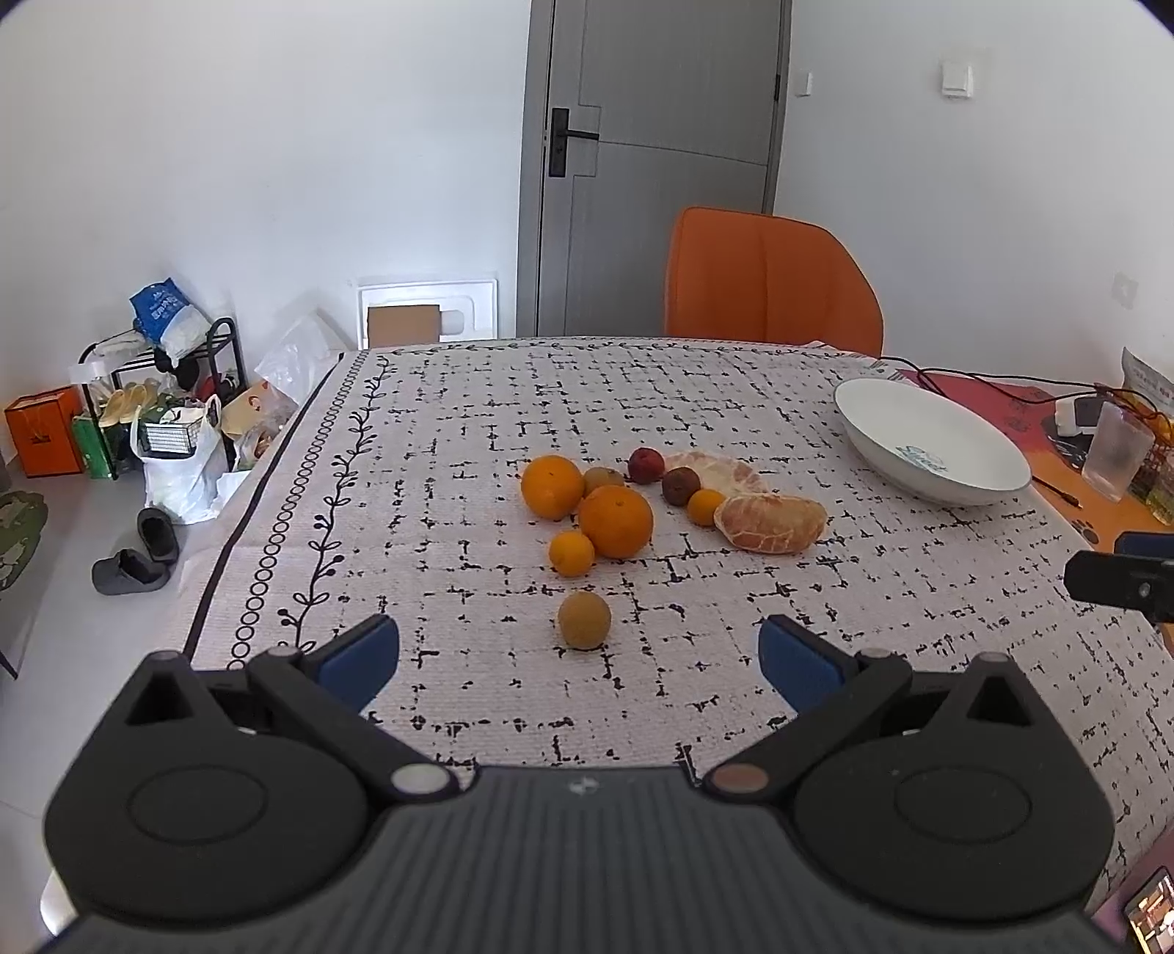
Is the big orange at 613,514 nearer the camera than the rack, or is it the reverse?
=> big orange
Which lies at a shorter distance from the camera: the brown round fruit at 679,485 or the small brownish-yellow round fruit at 585,617?
=> small brownish-yellow round fruit
Tell me how wide the big orange at 613,514 is. In mm, please. Number only.
=> 37
